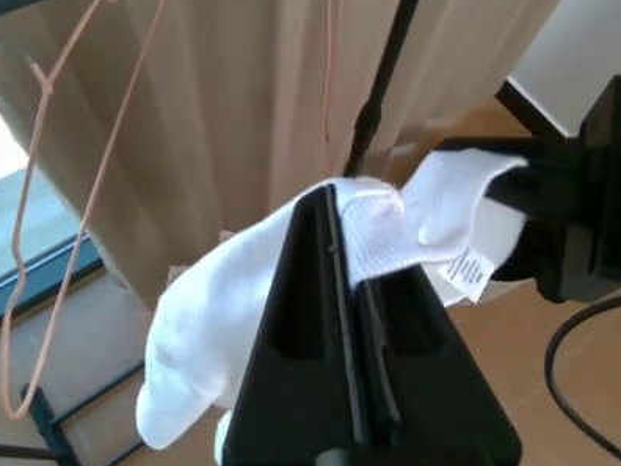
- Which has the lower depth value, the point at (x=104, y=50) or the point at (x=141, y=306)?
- Pretty sure it's the point at (x=104, y=50).
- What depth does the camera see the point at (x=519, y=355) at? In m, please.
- Roughly 1.43 m.
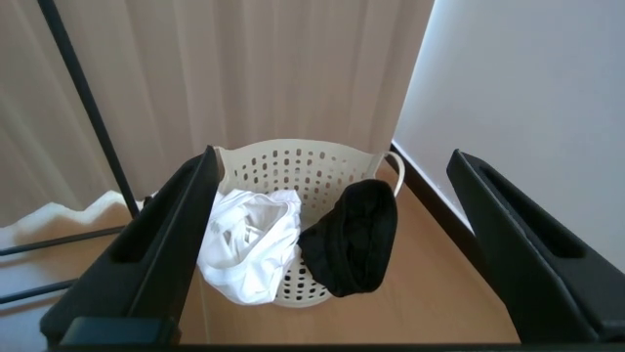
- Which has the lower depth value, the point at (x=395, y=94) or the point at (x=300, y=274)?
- Pretty sure it's the point at (x=300, y=274).
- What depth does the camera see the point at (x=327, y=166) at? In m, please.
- Roughly 0.94 m.
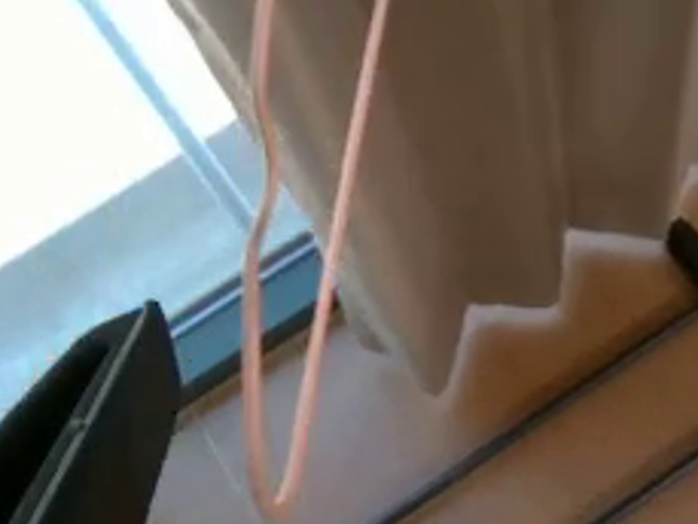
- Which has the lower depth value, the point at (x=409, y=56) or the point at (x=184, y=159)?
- Pretty sure it's the point at (x=409, y=56).
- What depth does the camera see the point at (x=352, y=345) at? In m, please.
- Roughly 1.36 m.
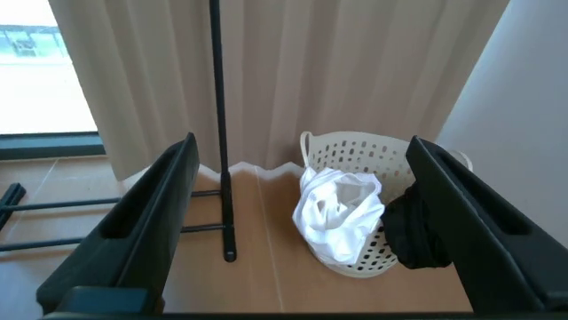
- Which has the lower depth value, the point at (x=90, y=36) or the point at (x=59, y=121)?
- Pretty sure it's the point at (x=90, y=36).
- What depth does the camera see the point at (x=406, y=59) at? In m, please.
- Roughly 1.03 m.
